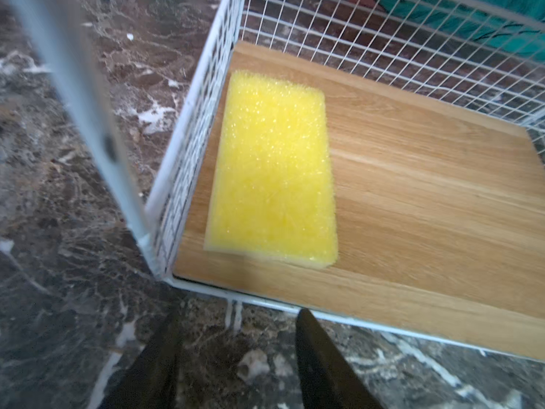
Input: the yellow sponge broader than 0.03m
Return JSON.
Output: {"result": true}
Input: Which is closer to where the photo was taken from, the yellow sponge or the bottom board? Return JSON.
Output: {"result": "yellow sponge"}
